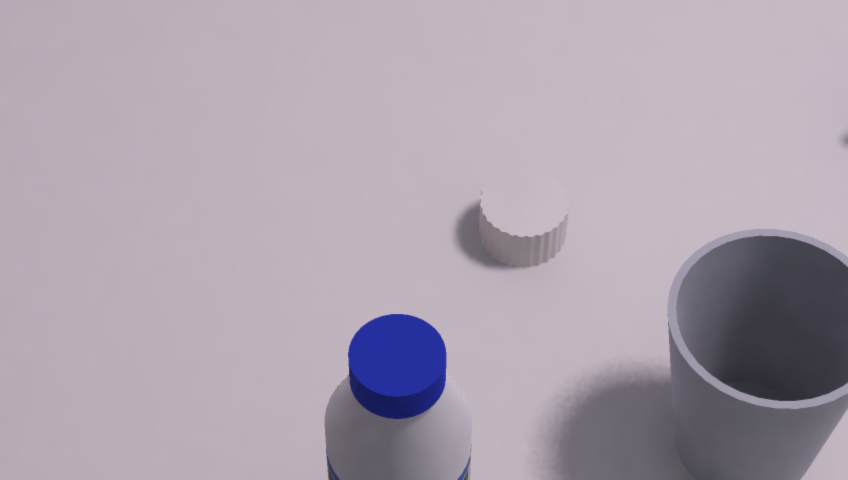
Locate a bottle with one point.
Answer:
[398,408]

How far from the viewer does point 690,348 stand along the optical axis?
27.35 inches

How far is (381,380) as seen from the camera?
581 mm

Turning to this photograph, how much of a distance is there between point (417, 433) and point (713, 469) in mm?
142

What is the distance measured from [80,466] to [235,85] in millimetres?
191

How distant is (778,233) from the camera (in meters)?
0.671

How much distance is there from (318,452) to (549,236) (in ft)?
0.409

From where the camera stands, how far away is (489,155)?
79.6 cm

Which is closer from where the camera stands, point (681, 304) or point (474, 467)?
point (681, 304)

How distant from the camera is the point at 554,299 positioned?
753 millimetres

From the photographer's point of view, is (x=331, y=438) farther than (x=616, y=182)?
No

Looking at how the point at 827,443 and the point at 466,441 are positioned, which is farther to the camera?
the point at 827,443

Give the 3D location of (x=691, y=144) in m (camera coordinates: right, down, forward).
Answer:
(0.111, -0.040, 0.800)

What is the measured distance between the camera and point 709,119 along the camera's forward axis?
808 millimetres

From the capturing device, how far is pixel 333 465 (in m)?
0.618

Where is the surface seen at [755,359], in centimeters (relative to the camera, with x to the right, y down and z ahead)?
(12.3, 4.4, 71.6)

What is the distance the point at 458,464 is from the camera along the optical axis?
0.613 metres

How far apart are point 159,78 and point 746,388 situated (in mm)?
282
